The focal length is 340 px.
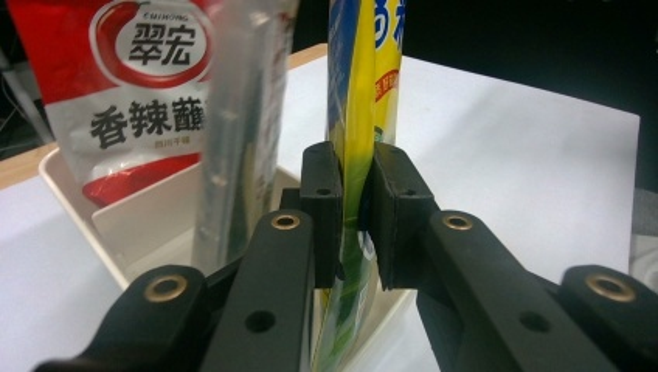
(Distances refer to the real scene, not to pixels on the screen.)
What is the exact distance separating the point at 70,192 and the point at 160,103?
8.3 centimetres

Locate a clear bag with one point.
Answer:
(241,117)

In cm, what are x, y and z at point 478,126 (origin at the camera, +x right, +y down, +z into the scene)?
(20.4, -8.2, 45.9)

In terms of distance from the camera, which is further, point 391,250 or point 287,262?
point 391,250

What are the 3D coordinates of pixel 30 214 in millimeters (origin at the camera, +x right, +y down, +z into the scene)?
(-272, 26, 304)

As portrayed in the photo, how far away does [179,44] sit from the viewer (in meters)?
0.237

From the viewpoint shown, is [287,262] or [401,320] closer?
[287,262]

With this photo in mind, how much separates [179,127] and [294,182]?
0.320ft

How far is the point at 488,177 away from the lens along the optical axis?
368 mm

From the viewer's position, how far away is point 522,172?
378mm

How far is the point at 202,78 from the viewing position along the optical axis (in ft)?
0.859

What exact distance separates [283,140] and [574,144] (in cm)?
37.2

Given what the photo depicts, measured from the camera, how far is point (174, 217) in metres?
0.271

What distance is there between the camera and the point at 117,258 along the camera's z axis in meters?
0.244

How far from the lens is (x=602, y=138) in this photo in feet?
1.453

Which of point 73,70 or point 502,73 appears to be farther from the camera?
point 502,73

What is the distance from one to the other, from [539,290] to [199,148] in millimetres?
266

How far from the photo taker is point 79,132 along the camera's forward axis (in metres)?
0.203
